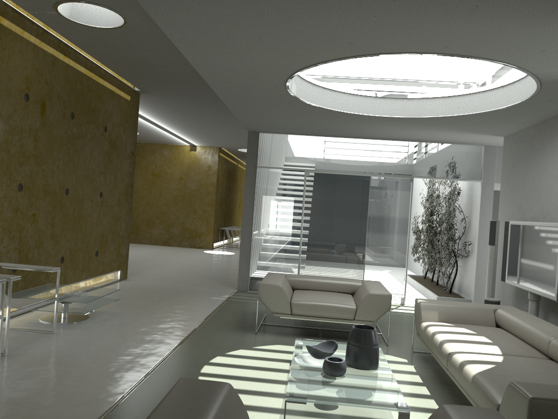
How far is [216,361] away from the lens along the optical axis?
4.36 metres

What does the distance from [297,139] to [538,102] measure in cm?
394

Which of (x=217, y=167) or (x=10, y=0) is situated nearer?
(x=10, y=0)

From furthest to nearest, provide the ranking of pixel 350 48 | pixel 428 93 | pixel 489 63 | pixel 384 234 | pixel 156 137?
1. pixel 156 137
2. pixel 384 234
3. pixel 428 93
4. pixel 489 63
5. pixel 350 48

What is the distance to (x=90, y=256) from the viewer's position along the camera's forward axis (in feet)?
23.5

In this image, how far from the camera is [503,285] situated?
6.69m

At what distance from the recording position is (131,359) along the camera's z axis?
4260mm

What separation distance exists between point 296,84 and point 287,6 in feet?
7.67

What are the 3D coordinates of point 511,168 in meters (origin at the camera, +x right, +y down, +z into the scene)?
(3.22, -0.56, 6.70)

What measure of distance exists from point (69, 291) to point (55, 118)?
83.9 inches

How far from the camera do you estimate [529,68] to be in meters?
3.96

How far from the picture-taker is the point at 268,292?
5390 mm

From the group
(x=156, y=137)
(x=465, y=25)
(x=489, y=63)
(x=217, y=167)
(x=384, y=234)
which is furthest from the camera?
(x=217, y=167)

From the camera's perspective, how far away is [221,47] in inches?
156

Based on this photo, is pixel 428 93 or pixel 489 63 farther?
pixel 428 93

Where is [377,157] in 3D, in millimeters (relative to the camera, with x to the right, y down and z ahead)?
(1644, -856, 8031)

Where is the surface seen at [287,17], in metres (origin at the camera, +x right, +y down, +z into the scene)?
(0.06, -1.30, 3.26)

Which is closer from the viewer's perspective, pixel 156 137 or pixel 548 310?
pixel 548 310

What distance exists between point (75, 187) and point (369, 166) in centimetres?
454

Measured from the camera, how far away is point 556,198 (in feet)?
17.6

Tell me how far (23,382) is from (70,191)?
3351mm

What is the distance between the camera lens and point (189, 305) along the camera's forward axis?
264 inches

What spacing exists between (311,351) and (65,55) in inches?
189
